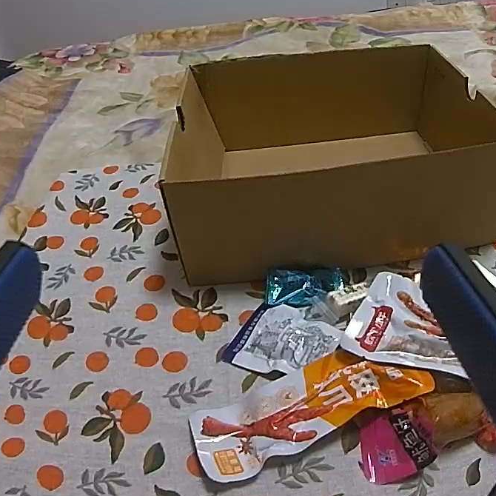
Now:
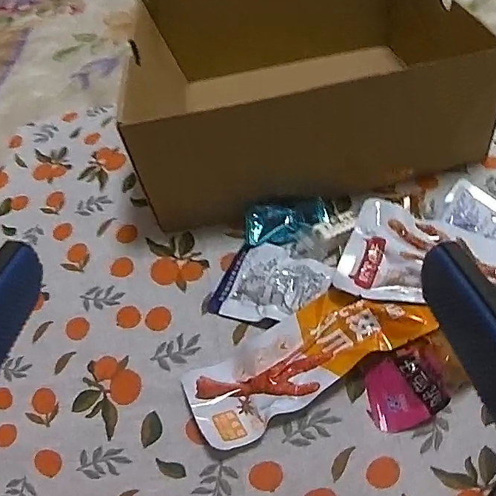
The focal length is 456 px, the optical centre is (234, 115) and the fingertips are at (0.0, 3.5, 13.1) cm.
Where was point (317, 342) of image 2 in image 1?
[319, 395]
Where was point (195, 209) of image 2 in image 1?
[221, 267]
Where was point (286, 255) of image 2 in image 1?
[301, 316]
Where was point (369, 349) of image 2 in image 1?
[367, 405]
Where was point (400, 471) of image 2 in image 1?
out of view
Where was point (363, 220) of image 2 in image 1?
[374, 290]
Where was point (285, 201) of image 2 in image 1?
[305, 268]
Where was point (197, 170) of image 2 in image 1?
[227, 231]
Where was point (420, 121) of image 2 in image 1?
[437, 203]
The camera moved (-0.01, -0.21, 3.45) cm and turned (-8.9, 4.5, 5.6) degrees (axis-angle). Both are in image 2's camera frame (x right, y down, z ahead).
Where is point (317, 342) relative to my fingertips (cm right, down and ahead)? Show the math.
Match in image 1: (319, 395)
Lens distortion: too large to triangulate
Depth ≈ 26.2 cm
Right of the camera ≈ 5.3 cm
Down from the camera ≈ 14.6 cm
From the fingertips = (right, down, depth) - fingertips = (5.3, 14.6, 26.2) - (0.0, 3.5, 13.1) = (5.3, 11.1, 13.1) cm
Between the fingers? no
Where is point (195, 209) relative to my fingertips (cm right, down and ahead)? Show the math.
Match in image 1: (221, 267)
Lens distortion: too large to triangulate
Depth ≈ 36.8 cm
Right of the camera = (x - centre x) · depth / focal length = (195 - 234) · 36.8 / 456 = -3.1 cm
Down from the camera = (y - centre y) · depth / focal length = (209 - 115) · 36.8 / 456 = 7.6 cm
From the fingertips = (right, down, depth) - fingertips = (-3.1, 7.6, 36.8) - (0.0, 3.5, 13.1) = (-3.1, 4.1, 23.7) cm
Between the fingers? no
